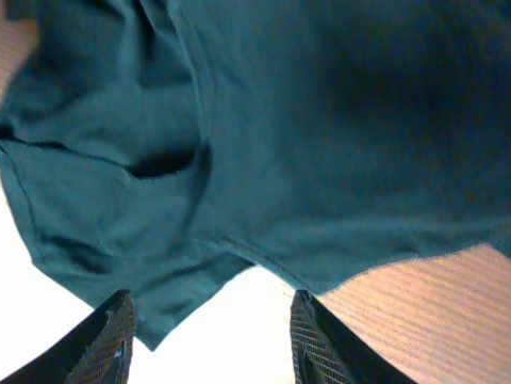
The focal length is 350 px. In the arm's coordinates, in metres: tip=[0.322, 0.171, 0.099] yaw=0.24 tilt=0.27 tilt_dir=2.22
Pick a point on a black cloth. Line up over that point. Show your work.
Black cloth: at (308, 138)
Spot straight below the gripper: (233, 215)
Gap right in the picture ≈ 0.041 m
Gap up in the picture ≈ 0.046 m
Picture right, in the arm's axes = (cos(yaw), sin(yaw)) = (cos(0.24), sin(0.24)) = (0.971, 0.238)
Picture up, in the arm's axes = (-sin(yaw), cos(yaw)) = (-0.238, 0.971)
Move = gap right · picture right + gap up · picture up = 0.041 · (0.971, 0.238) + 0.046 · (-0.238, 0.971) = (0.029, 0.054) m
Target = tip + move = (0.322, 0.171) + (0.029, 0.054) = (0.351, 0.225) m
Length of the move = √(0.029² + 0.054²) = 0.061 m
Lined up already (within 0.02 m)? 0.061 ≥ 0.02, so no
